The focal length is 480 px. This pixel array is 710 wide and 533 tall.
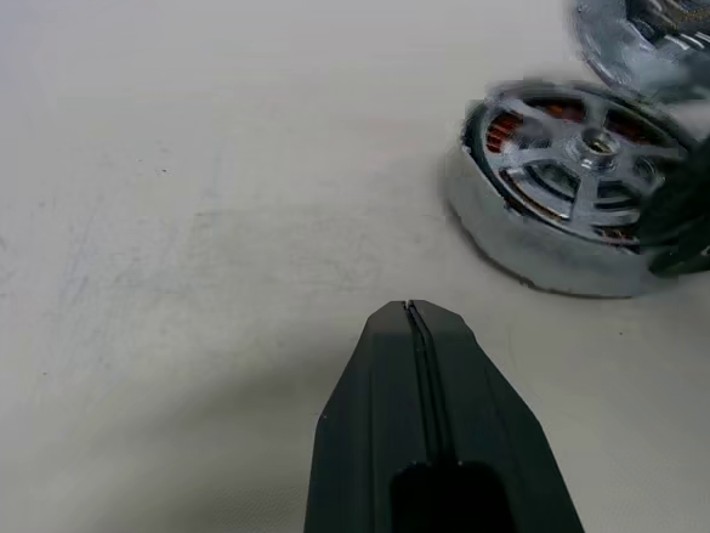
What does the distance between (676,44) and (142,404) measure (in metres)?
0.195

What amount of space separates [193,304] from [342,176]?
0.293 feet

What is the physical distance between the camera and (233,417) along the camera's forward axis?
0.133 m

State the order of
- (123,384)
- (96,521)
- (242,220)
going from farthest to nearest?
(242,220)
(123,384)
(96,521)

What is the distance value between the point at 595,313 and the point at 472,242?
50 millimetres

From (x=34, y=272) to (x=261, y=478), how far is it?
121mm

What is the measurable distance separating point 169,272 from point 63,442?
0.066 meters

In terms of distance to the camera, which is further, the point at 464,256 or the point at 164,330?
the point at 464,256

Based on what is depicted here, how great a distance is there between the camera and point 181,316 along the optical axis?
0.160m

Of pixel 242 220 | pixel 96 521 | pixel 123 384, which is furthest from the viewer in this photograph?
pixel 242 220

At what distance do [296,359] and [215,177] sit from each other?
108mm

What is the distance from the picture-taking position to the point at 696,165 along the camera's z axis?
5.25 inches

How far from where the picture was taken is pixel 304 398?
0.448 feet

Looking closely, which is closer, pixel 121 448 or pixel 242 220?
pixel 121 448

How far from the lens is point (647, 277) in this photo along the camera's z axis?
157 mm

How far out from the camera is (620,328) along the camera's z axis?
151mm

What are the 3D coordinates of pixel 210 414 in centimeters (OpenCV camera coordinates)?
(-4.0, 4.2, 13.4)

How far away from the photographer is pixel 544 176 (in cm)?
17.0

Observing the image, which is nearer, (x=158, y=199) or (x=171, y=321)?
(x=171, y=321)

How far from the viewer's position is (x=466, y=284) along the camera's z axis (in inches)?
6.57

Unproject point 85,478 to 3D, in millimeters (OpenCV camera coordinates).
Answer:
(-69, 55, 122)

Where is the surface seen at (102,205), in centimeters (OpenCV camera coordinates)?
(-10.6, -2.6, 20.4)

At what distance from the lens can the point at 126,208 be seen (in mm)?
202
